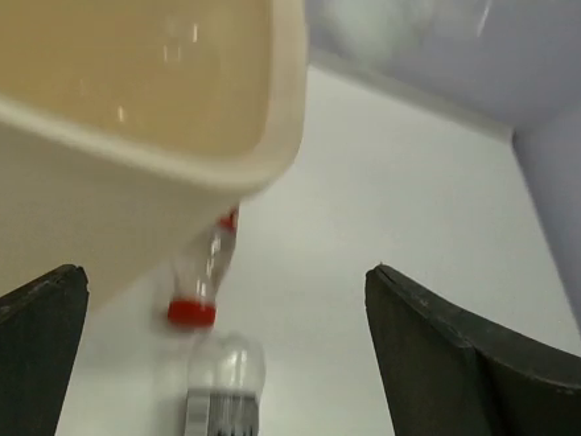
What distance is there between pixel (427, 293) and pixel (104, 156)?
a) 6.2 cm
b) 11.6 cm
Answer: b
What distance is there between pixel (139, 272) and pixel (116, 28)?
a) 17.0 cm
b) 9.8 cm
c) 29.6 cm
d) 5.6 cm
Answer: a
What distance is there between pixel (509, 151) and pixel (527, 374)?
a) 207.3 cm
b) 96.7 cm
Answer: b
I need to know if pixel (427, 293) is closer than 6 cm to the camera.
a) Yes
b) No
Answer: b
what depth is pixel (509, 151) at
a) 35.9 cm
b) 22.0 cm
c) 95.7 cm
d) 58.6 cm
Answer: c
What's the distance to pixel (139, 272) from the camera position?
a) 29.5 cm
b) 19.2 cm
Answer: a
